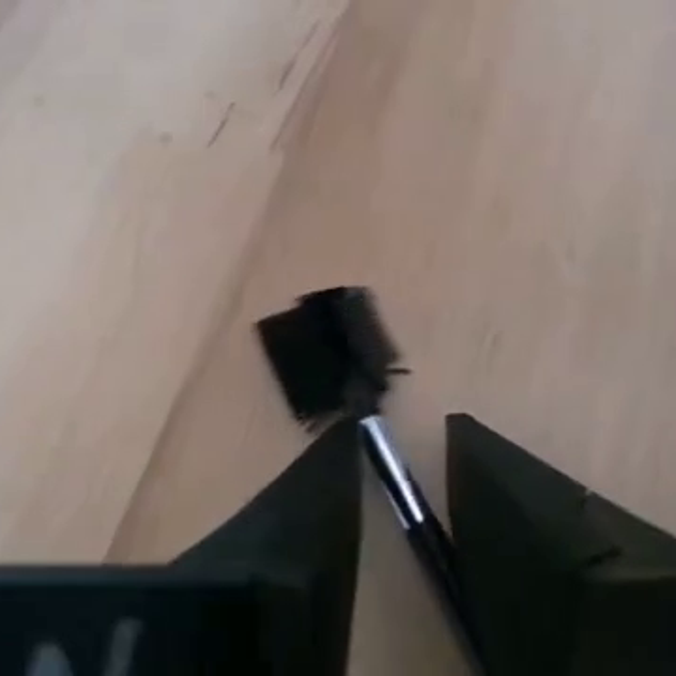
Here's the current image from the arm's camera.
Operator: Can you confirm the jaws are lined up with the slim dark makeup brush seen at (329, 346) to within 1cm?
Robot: nope
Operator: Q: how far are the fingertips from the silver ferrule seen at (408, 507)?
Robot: 1.8cm
